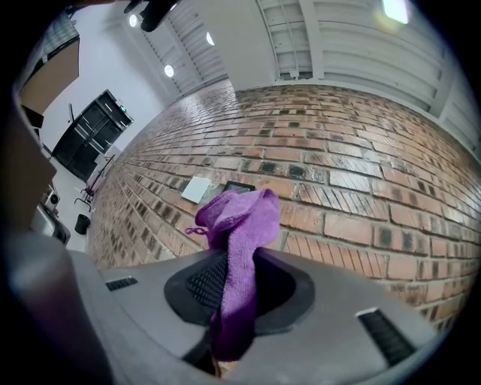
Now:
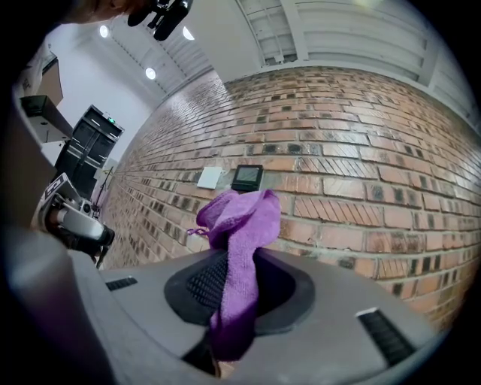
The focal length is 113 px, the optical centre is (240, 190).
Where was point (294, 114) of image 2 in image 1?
[302, 132]
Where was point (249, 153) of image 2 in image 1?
[244, 169]
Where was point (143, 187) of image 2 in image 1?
[134, 183]
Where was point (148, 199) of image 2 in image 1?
[135, 198]
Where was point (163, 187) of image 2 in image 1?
[151, 189]
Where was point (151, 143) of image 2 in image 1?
[153, 140]
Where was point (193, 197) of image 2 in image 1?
[175, 207]
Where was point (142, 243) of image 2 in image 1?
[120, 242]
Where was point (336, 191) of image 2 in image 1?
[339, 232]
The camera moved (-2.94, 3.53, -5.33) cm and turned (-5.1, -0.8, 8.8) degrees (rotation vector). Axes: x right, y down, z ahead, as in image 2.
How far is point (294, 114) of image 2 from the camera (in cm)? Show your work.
Match in image 1: (302, 132)
Lens distortion: too large to triangulate
Depth ≈ 38.5 cm
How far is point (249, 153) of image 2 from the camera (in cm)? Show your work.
Match in image 1: (244, 169)
Lens distortion: small
Corrected for the turn = (244, 169) rotated by (5.1, 0.8, -8.8) degrees = (242, 158)
Disparity in x = 242 - 249 = -7 px, too small to triangulate
Depth ≈ 39.8 cm
